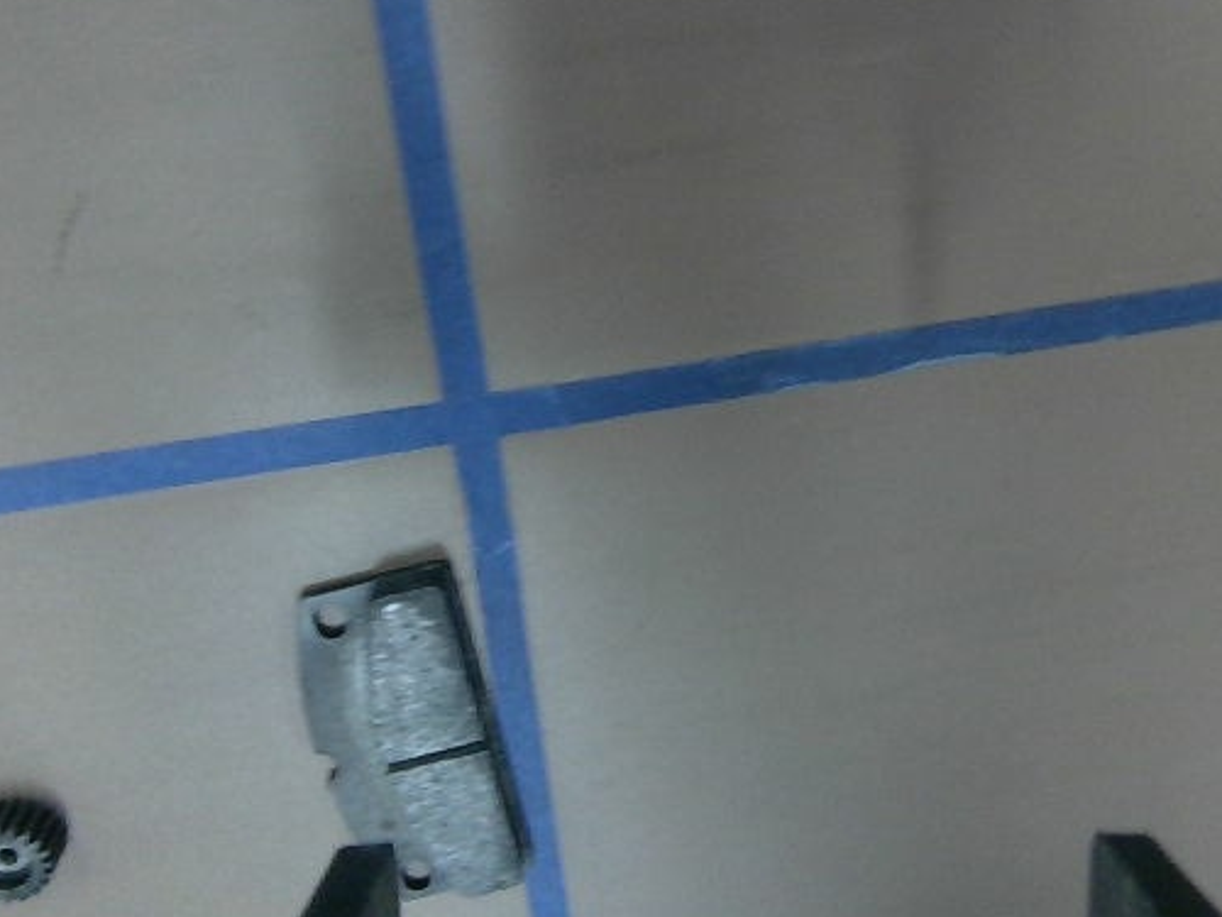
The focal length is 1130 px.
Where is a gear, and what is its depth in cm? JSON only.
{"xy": [10, 849], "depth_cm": 26.2}
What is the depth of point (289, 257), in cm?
22.7
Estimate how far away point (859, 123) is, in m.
0.235
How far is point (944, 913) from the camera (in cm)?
31.9
